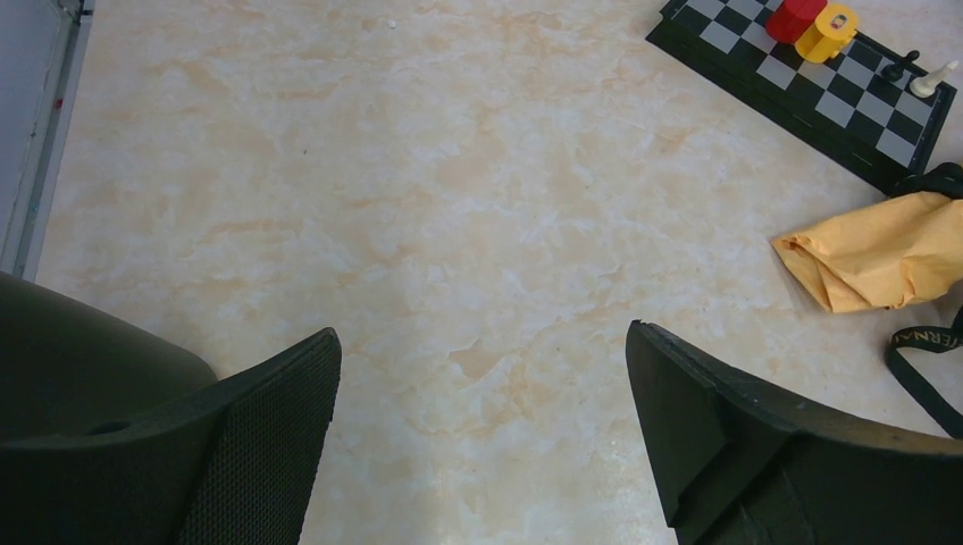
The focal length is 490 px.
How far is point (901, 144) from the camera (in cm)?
50.4
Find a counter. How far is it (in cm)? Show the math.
Location: (454, 170)
Endpoints: (39, 272), (787, 272)
Size in pixels = 787 − 39 = 748 px
Physical size ≈ 63.5 cm
Depth = focal length × physical size ÷ size in pixels = 490 × 63.5 ÷ 748 = 41.6 cm
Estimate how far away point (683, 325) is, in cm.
42.8
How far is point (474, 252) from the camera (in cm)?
42.7
